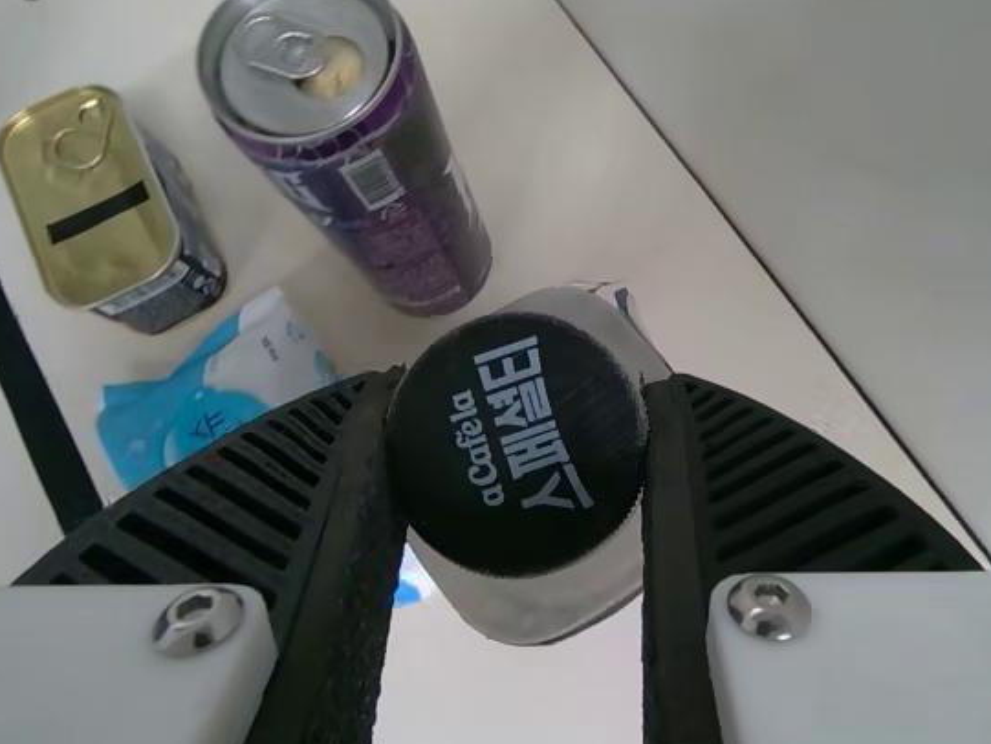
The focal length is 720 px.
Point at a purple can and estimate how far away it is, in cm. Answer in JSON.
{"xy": [310, 68], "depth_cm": 18.4}
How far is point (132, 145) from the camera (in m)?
0.300
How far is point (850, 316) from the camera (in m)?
0.298
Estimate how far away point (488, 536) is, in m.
0.098
